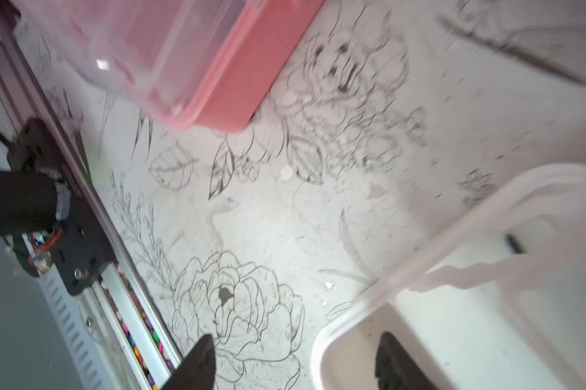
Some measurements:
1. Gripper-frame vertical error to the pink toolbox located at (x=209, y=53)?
Shift 7.8 cm up.
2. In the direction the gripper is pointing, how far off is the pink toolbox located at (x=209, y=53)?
That'd be 11.6 cm.
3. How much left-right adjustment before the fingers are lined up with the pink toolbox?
5.0 cm left, approximately.
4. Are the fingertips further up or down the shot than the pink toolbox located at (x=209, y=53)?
The fingertips are further down in the shot.
